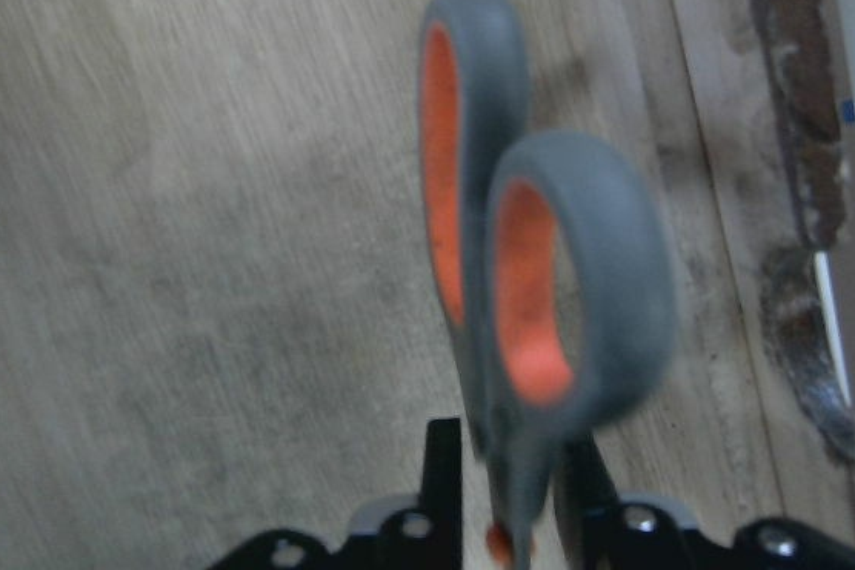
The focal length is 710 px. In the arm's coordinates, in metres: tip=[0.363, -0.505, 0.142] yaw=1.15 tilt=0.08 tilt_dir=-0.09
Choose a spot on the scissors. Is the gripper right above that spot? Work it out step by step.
Scissors: at (506, 189)
Spot straight below the gripper: (507, 461)
Error right in the picture ≈ -0.004 m
Error up in the picture ≈ 0.070 m
Picture right, in the arm's axes = (cos(yaw), sin(yaw)) = (cos(1.15), sin(1.15)) = (0.408, 0.913)
Picture up, in the arm's axes = (-sin(yaw), cos(yaw)) = (-0.913, 0.408)
Move = error right · picture right + error up · picture up = -0.004 · (0.408, 0.913) + 0.070 · (-0.913, 0.408) = (-0.066, 0.025) m
Target = tip + move = (0.363, -0.505) + (-0.066, 0.025) = (0.297, -0.480) m
Distance to move = √((-0.066)² + 0.025²) = 0.071 m
Lined up (within 0.02 m)? 0.071 ≥ 0.02, so no
